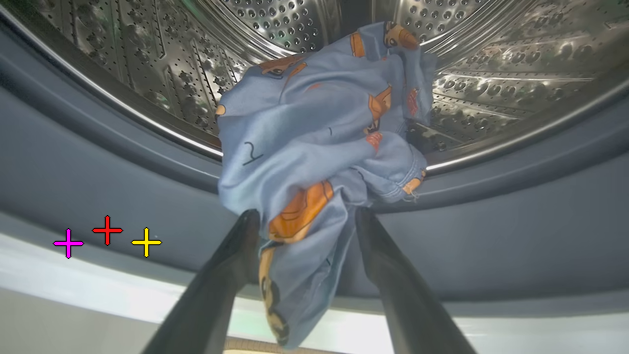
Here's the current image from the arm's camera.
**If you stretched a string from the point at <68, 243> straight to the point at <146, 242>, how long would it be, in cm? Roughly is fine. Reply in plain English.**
approx 3 centimeters

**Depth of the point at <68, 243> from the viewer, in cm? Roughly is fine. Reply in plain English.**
9 centimeters from the camera.

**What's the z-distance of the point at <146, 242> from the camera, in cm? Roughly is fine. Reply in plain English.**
About 11 centimeters from the camera.

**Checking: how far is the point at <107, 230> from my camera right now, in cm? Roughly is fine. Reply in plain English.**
Depth: 11 centimeters.

